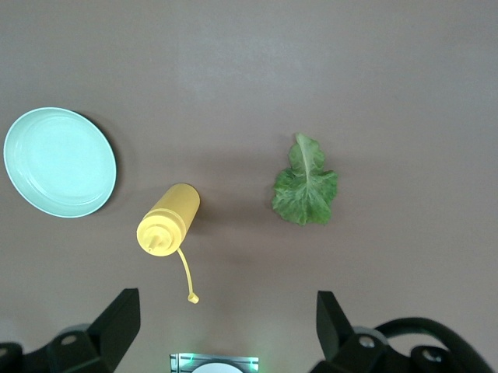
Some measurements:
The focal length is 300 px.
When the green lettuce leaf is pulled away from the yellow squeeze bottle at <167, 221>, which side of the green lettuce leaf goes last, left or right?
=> left
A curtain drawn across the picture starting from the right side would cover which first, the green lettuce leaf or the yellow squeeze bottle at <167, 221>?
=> the green lettuce leaf
